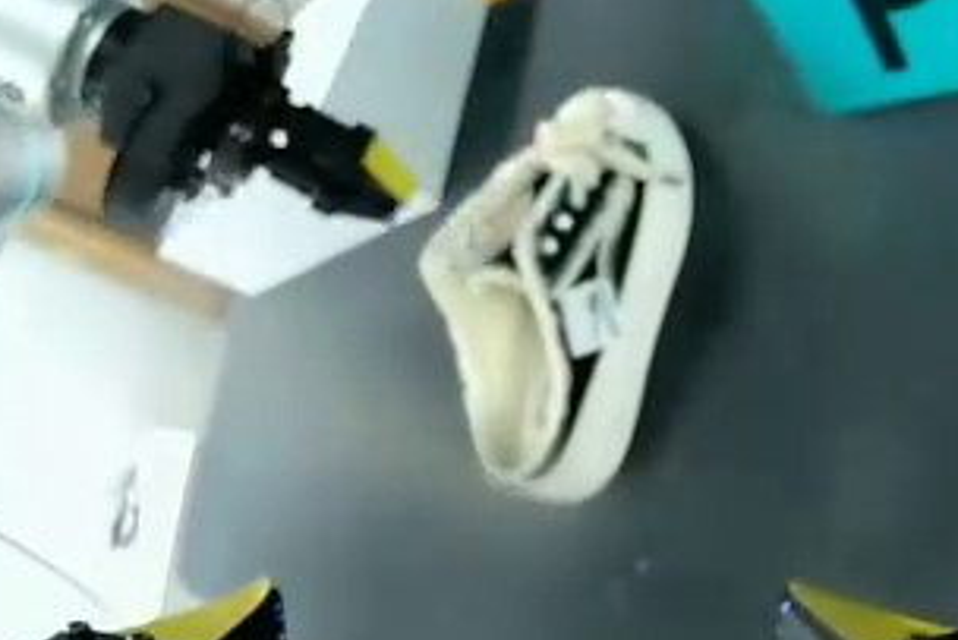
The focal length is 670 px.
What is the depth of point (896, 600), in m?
0.24
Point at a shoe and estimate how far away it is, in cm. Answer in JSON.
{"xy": [549, 285], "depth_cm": 32.1}
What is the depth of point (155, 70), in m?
0.26
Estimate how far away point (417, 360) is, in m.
0.52
